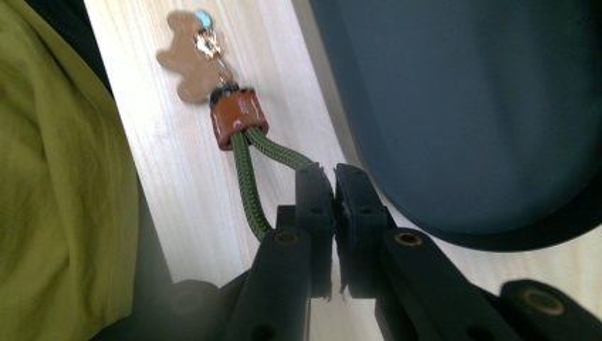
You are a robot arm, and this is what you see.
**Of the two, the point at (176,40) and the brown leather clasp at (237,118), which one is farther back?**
The point at (176,40).

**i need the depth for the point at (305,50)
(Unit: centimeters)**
18.8 cm.

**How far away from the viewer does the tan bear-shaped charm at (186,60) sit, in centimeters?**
19.0 cm.

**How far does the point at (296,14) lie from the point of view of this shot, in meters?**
0.186 m.

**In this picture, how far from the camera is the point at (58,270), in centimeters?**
25.2 cm.

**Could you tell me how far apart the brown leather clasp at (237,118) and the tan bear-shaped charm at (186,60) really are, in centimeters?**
6.5 cm.

